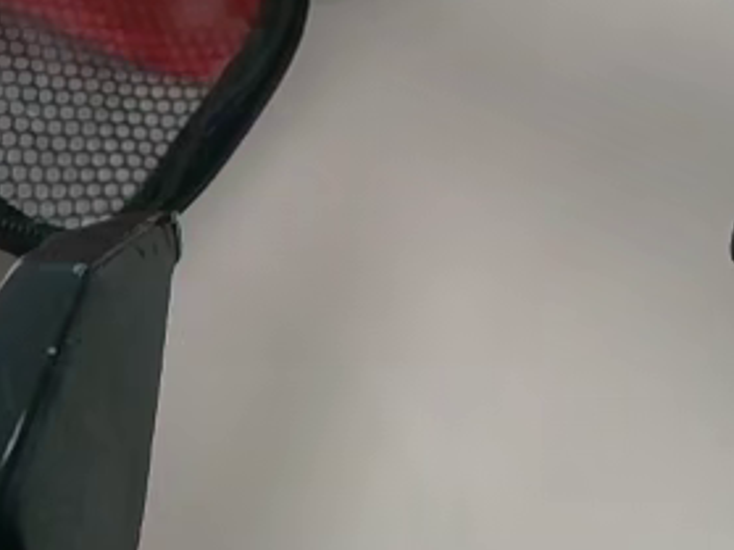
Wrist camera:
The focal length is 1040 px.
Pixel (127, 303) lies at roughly 8 centimetres from the camera.
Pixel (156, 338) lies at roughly 10 centimetres from the camera.
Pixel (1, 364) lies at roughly 7 centimetres from the camera.
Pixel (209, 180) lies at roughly 21 centimetres from the camera.
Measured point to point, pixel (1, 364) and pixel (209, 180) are 15 centimetres apart.
